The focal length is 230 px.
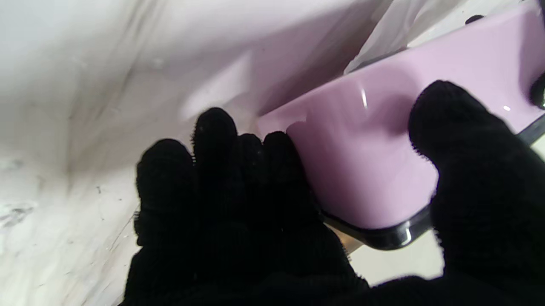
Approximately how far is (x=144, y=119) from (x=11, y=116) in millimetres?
45

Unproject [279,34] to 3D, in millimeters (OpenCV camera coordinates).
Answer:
(4, -63, 123)

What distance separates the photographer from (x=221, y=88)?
13.0 centimetres

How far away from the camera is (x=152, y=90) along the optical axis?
0.10m

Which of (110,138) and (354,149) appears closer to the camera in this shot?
(354,149)

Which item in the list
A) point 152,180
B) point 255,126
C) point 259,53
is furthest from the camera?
point 255,126

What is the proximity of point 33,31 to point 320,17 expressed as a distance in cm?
12.4

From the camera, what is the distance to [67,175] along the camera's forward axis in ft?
0.38

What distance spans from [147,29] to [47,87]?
0.04 m

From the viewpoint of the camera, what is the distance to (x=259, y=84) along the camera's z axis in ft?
0.48

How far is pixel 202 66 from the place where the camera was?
0.11 metres

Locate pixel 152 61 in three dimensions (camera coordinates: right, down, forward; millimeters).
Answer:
(-48, -37, 93)

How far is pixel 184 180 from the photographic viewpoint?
0.07 meters

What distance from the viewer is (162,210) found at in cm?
6.9

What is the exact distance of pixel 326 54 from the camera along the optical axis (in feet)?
0.54

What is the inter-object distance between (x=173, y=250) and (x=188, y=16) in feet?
0.27

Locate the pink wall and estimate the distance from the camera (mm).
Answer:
[362, 161], 88 mm

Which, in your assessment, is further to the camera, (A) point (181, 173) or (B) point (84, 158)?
(B) point (84, 158)
